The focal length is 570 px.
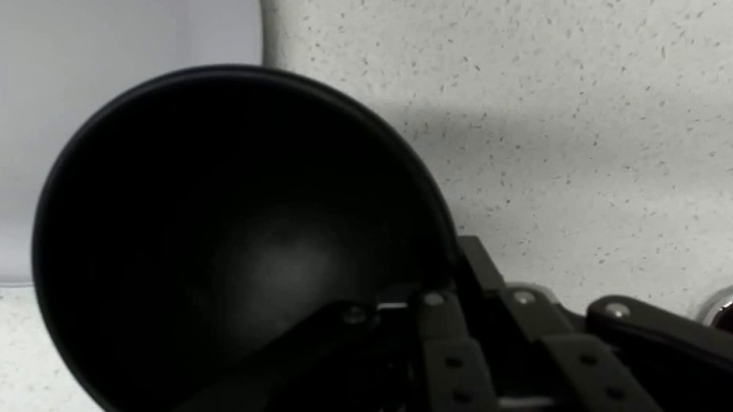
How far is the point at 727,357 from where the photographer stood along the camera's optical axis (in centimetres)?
10.9

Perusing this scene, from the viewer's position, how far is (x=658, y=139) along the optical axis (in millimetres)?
329

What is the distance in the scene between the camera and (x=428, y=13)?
0.920 feet

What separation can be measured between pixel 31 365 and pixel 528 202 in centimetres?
31.6

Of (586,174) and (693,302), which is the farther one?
(693,302)

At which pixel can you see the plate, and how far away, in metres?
(34, 41), 0.258 metres

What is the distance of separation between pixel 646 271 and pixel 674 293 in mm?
30

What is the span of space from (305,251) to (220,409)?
0.377 ft

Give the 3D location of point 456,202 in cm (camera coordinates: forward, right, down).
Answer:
(33.0, 5.1, -0.2)

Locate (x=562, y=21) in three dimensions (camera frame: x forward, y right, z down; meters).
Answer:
(0.292, 0.098, -0.093)

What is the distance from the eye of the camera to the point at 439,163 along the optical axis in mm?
318

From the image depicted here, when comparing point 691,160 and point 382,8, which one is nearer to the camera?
point 382,8

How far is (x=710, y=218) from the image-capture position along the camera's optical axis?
0.358 m

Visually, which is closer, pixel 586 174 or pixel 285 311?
pixel 285 311

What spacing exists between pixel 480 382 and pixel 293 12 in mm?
224

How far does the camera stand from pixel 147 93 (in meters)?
0.154

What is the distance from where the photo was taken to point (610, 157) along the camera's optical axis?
0.330 m

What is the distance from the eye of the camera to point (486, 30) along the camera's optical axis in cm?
28.8
